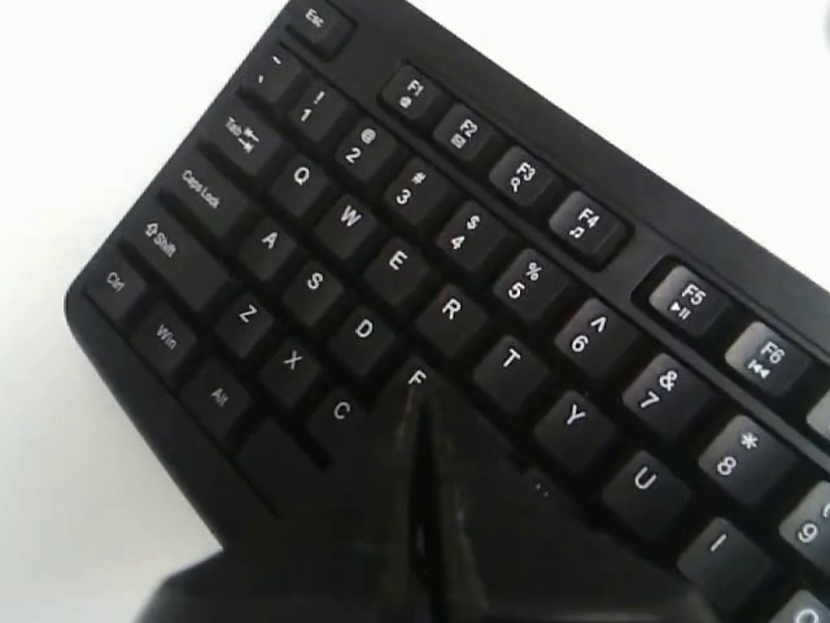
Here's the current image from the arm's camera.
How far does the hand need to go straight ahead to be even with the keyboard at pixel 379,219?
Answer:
65 millimetres
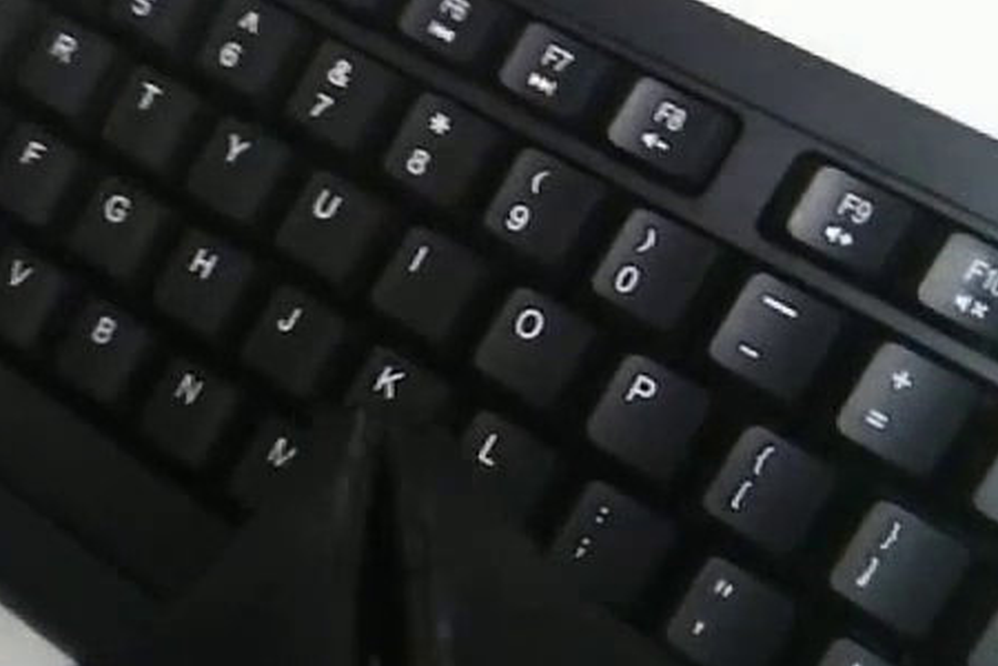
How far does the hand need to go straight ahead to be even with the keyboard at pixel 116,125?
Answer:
85 millimetres
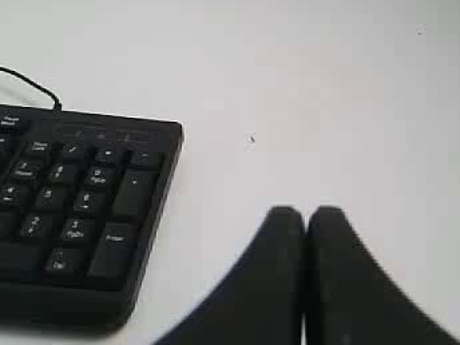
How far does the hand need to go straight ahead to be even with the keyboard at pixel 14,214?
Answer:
188 millimetres
